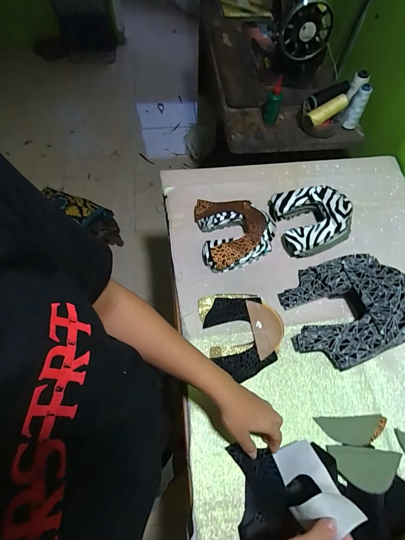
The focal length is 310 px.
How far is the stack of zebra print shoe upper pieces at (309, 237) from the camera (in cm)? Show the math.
Opposite edges: (268, 212), (352, 212)
True size ≈ 18.6 cm
Size in pixels = 352 − 268 = 84 px
Depth = focal length × true size / size in pixels = 310 × 18.6 / 84 = 68.6 cm
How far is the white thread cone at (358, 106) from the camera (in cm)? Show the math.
Opposite edges: (367, 83), (346, 129)
True size ≈ 13.9 cm
Size in pixels = √((367 − 346)² + (129 − 83)²) = 51 px
Depth = focal length × true size / size in pixels = 310 × 13.9 / 51 = 84.5 cm
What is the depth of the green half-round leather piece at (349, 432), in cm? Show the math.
Opposite edges: (315, 422), (386, 419)
True size ≈ 11.7 cm
Size in pixels = √((386 − 315)² + (422 − 419)²) = 71 px
Depth = focal length × true size / size in pixels = 310 × 11.7 / 71 = 51.1 cm
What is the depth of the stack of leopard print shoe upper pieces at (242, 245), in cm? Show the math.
Opposite edges: (198, 227), (276, 227)
True size ≈ 17.1 cm
Size in pixels = 276 − 198 = 78 px
Depth = focal length × true size / size in pixels = 310 × 17.1 / 78 = 68.0 cm
